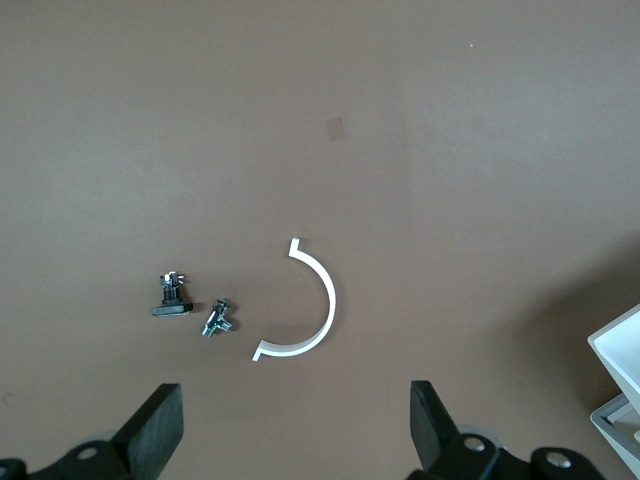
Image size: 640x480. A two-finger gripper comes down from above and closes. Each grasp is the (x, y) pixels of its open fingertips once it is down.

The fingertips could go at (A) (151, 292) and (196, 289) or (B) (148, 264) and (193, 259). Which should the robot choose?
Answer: A

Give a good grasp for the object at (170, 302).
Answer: [[160, 269], [189, 319]]

